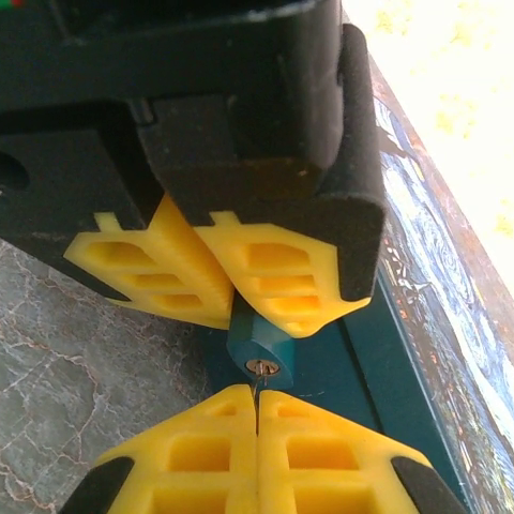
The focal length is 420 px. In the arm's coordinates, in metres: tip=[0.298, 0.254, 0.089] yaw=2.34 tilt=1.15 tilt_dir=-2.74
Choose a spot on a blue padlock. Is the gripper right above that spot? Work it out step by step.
Blue padlock: at (254, 349)
Going straight down, the gripper lands at: (122, 447)
Error right in the image: about -0.007 m (measured parallel to the ground, though from here the point appears right of the landing spot)
Error up in the image: about 0.012 m
Image right, in the arm's axes = (cos(yaw), sin(yaw)) = (cos(2.34), sin(2.34)) = (-0.696, 0.718)
Image up, in the arm's axes = (-sin(yaw), cos(yaw)) = (-0.718, -0.696)
Move = error right * image right + error up * image up = -0.007 * (-0.696, 0.718) + 0.012 * (-0.718, -0.696) = (-0.004, -0.013) m
New position = tip + move = (0.298, 0.254) + (-0.004, -0.013) = (0.294, 0.241) m
Distance to move = sqrt((-0.004)^2 + (-0.013)^2) = 0.014 m
Lined up (within 0.02 m)? 0.014 < 0.02, so yes
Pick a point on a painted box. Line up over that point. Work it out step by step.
Painted box: at (438, 310)
Going straight down, the gripper lands at: (122, 447)
Error right in the image: about 0.069 m
Error up in the image: about 0.041 m
Image right, in the arm's axes = (cos(yaw), sin(yaw)) = (cos(2.34), sin(2.34)) = (-0.696, 0.718)
Image up, in the arm's axes = (-sin(yaw), cos(yaw)) = (-0.718, -0.696)
Move = error right * image right + error up * image up = 0.069 * (-0.696, 0.718) + 0.041 * (-0.718, -0.696) = (-0.077, 0.021) m
New position = tip + move = (0.298, 0.254) + (-0.077, 0.021) = (0.221, 0.275) m
Distance to move = sqrt((-0.077)^2 + 0.021^2) = 0.080 m
Lined up before the move (within 0.02 m)? 0.080 >= 0.02, so no
